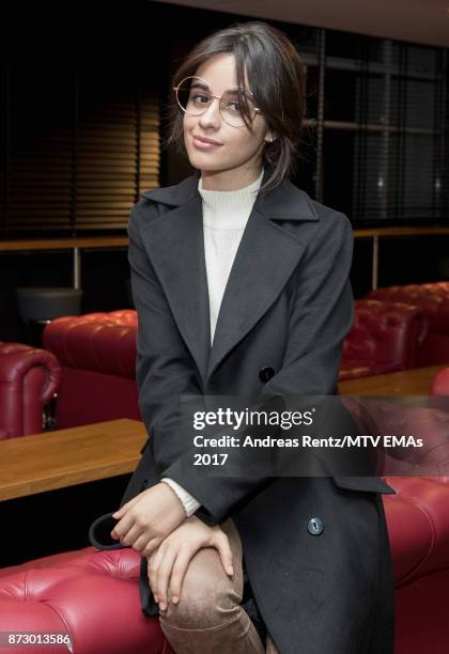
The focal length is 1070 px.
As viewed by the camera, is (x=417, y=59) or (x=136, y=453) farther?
(x=417, y=59)

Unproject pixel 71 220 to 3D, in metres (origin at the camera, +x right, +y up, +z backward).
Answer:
(-1.24, 0.86, -8.62)

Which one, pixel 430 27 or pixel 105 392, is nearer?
pixel 105 392

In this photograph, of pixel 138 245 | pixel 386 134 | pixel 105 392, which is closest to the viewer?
pixel 138 245

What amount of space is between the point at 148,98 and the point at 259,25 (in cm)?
737

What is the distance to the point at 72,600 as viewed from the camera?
1.55 metres

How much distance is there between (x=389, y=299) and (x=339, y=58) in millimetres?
4367

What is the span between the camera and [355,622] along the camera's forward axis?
1.68m

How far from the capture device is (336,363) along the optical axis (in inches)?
69.2

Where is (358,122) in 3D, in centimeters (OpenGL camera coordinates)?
(136, 208, -1087)

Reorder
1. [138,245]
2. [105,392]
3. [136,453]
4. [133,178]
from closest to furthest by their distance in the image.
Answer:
[138,245], [136,453], [105,392], [133,178]

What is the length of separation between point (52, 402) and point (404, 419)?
133 inches

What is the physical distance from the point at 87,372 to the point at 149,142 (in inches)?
157

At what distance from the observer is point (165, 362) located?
1780mm

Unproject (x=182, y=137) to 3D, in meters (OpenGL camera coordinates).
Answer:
(-0.08, 0.35, -1.95)

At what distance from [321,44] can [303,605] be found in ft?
30.6

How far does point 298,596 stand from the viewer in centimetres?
167

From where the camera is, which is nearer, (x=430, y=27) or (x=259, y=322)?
(x=259, y=322)

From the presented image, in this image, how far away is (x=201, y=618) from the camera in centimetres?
156

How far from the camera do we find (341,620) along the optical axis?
1.66 m

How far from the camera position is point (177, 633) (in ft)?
5.20

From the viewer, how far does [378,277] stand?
11.0 metres

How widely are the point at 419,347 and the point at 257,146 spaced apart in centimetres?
503
